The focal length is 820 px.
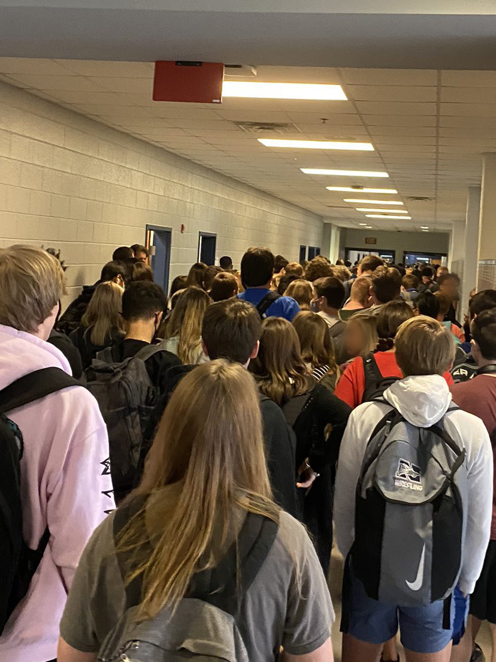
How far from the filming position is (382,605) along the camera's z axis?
2398 millimetres

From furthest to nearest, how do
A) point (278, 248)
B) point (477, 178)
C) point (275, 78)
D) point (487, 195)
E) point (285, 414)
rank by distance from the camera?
point (278, 248)
point (477, 178)
point (487, 195)
point (275, 78)
point (285, 414)

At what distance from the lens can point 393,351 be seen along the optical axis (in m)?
3.06

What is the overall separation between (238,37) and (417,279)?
6.84 m

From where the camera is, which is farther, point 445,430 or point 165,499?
point 445,430

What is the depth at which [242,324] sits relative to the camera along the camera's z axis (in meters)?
2.51

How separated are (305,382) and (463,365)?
39.7 inches

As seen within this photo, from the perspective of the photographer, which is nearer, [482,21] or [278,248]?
[482,21]

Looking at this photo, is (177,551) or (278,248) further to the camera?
(278,248)

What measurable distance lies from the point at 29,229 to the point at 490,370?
4675 millimetres

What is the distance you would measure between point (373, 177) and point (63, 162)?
5.40 meters

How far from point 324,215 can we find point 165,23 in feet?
62.2

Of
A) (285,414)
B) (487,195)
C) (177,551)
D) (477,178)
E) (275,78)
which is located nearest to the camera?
(177,551)

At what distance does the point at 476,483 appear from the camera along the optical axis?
232 centimetres

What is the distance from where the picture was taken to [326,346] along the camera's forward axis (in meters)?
3.42

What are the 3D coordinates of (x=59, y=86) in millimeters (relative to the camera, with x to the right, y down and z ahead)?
(-1399, -1816, 5974)

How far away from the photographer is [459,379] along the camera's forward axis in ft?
11.4

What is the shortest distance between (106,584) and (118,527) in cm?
9

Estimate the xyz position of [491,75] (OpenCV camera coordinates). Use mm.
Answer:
(1442, -1507, 4739)

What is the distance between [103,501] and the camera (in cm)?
199

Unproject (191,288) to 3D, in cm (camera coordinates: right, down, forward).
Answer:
(-26, -20, 379)

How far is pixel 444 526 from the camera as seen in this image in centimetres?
226

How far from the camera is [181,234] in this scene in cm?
1137
